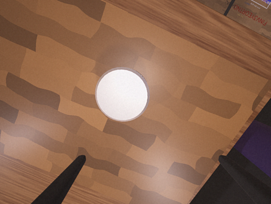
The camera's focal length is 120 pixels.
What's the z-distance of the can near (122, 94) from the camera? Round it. about 19 cm
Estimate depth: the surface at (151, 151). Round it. about 25 cm
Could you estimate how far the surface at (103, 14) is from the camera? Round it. about 19 cm
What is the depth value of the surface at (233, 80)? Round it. about 21 cm
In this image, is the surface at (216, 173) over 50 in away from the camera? no
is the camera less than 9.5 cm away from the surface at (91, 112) no
